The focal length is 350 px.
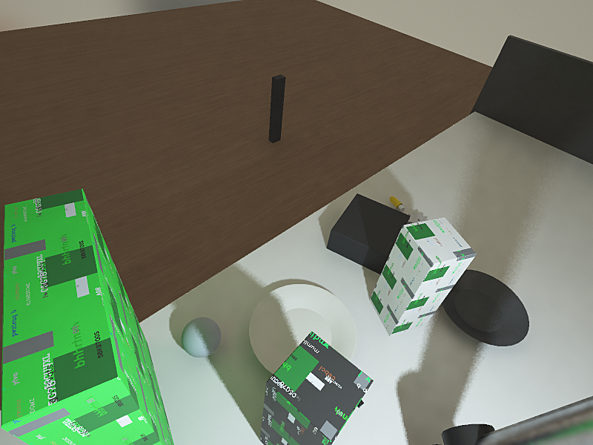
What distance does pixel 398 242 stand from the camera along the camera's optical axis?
515mm

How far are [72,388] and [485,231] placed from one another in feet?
2.652

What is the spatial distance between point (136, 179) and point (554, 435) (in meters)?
2.264

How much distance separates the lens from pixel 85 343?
223mm

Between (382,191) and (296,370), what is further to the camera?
(382,191)

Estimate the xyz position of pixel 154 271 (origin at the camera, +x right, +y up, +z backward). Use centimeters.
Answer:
(-68.5, -23.4, -171.2)

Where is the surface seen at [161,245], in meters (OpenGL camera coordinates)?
(-0.696, -0.120, -1.824)

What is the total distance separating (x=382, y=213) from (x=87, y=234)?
1.804 ft

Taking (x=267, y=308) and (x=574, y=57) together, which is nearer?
(x=267, y=308)

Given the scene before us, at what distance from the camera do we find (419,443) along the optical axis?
0.478m

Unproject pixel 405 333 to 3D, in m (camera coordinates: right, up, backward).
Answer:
(0.183, -0.185, -0.592)

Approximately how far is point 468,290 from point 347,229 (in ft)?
0.828

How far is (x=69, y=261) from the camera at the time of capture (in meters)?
0.265

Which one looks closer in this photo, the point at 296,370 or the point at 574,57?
the point at 296,370

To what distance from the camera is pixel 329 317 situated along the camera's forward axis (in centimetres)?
59.0

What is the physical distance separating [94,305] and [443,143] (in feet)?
3.366

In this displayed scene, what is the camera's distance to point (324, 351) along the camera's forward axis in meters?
0.346

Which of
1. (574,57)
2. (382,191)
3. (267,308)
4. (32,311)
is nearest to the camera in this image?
(32,311)

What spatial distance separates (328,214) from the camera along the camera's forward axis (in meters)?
0.777

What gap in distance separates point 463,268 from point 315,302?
240 millimetres

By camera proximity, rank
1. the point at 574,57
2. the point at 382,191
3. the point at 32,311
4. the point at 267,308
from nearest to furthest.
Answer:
the point at 32,311, the point at 267,308, the point at 382,191, the point at 574,57

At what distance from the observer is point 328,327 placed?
581mm

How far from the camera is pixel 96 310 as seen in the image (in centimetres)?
24.0
